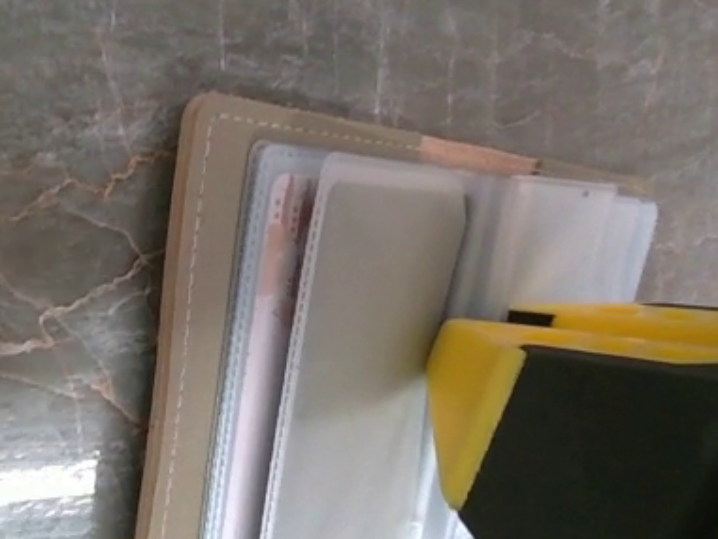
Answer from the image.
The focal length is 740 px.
With pixel (66, 285) set to zero depth, pixel (353, 489) sits at 5 centimeters.
The range offset of pixel (349, 377) beyond pixel (65, 274) is 4 centimeters.
The direct distance between pixel (66, 285) and pixel (349, 377) works out to 6 centimeters.
The distance from the camera to pixel (636, 49) is 21 centimeters.
From where the picture was taken, pixel (87, 342) is about 11 centimeters away.
